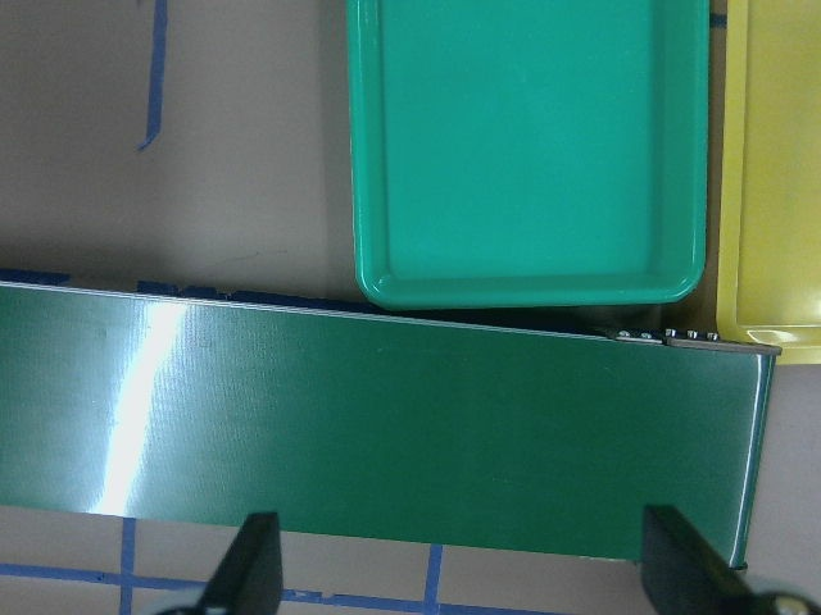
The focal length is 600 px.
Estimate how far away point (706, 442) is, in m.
0.401
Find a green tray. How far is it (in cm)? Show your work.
Position in the image: (529, 131)
Endpoints: (353, 154), (706, 154)
Span in pixels = 706 - 353 = 353 px
Actual span: about 24.9 cm
Distance = focal length * actual span / span in pixels = 600 * 24.9 / 353 = 42.3 cm
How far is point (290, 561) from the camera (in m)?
0.478
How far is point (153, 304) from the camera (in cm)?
38.7
